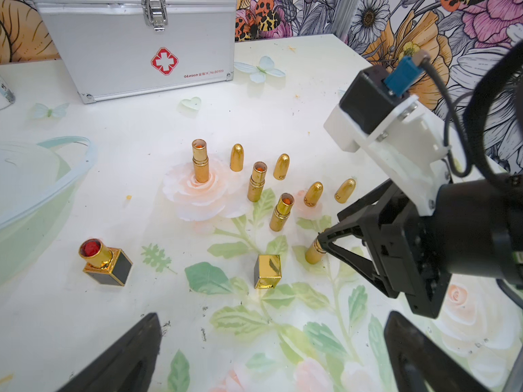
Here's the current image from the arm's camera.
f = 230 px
What forward advance puts the fingertips level with the silver first-aid case @ [134, 47]? Reply in plain English.
=> About 32.9 centimeters, forward only.
How far must the fingertips go to be at the round gold lipstick tube @ [286, 201]? Reply in plain English.
=> It's 17.2 centimeters.
Relative to the TCP, is the silver first-aid case @ [134, 47] off to the right? Return a boolean.
=> false
In the wrist camera's image, what's the vertical gap between the silver first-aid case @ [134, 47] and the gripper's pointing direction? Reply in plain English.
=> I'd say 11.9 centimeters up.
